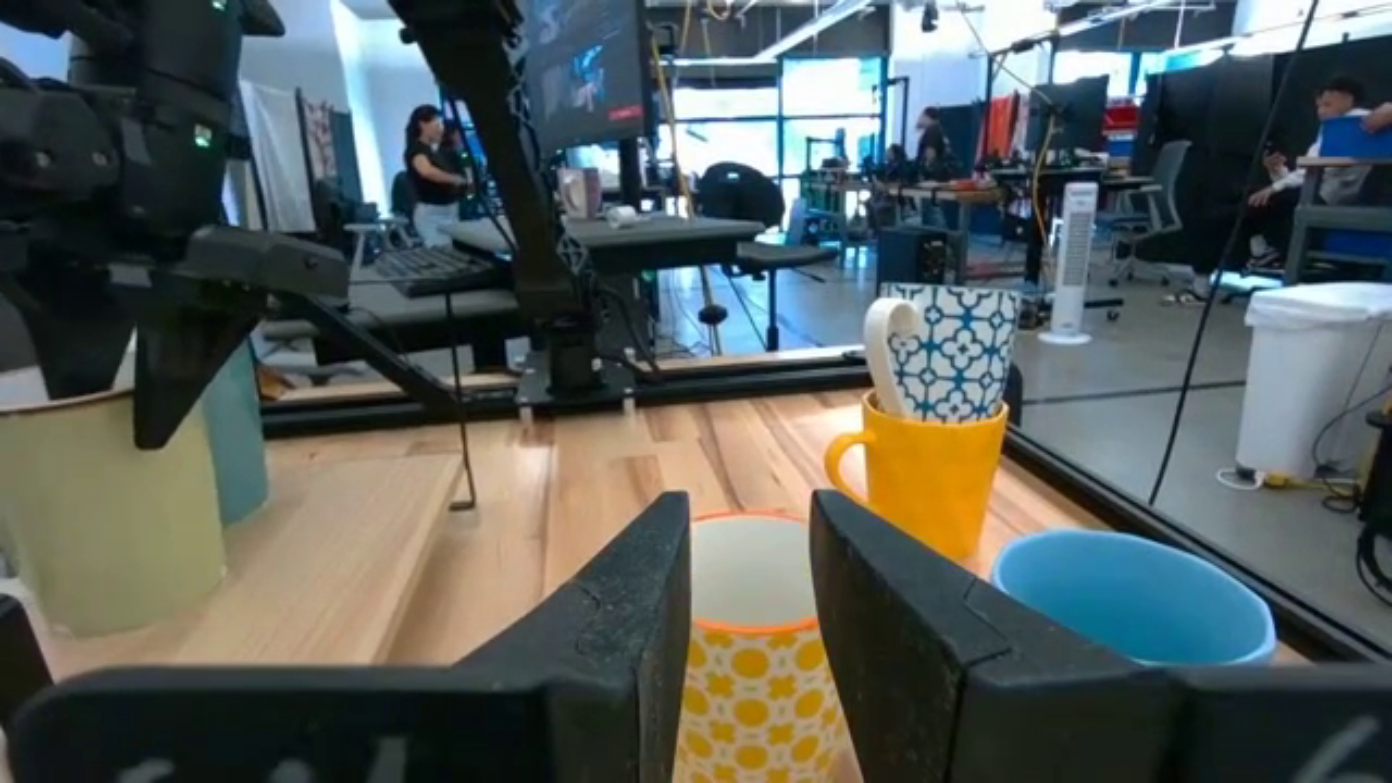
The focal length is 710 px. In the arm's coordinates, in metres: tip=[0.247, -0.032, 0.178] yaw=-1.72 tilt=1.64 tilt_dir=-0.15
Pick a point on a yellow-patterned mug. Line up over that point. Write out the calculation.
Yellow-patterned mug: pixel (749, 651)
Where the gripper would land: below the picture
Error right in the picture: about 0.005 m
Error up in the picture: about 0.100 m
Picture right, in the arm's axes = (cos(yaw), sin(yaw)) = (cos(-1.72), sin(-1.72)) = (-0.149, -0.989)
Picture up, in the arm's axes = (-sin(yaw), cos(yaw)) = (0.989, -0.149)
Move = error right * picture right + error up * picture up = 0.005 * (-0.149, -0.989) + 0.100 * (0.989, -0.149) = (0.098, -0.020) m
Goal = tip + move = (0.247, -0.032) + (0.098, -0.020) = (0.345, -0.052) m
Distance to move = sqrt(0.098^2 + (-0.020)^2) = 0.100 m
Already lined up (within 0.02 m)? 0.100 >= 0.02, so no
